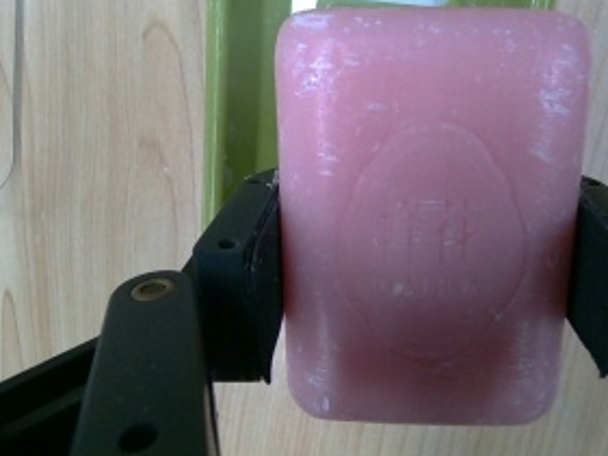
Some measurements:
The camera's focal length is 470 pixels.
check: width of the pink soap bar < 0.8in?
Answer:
No
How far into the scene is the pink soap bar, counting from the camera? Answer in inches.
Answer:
2.7in
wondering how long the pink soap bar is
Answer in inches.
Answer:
2.7in
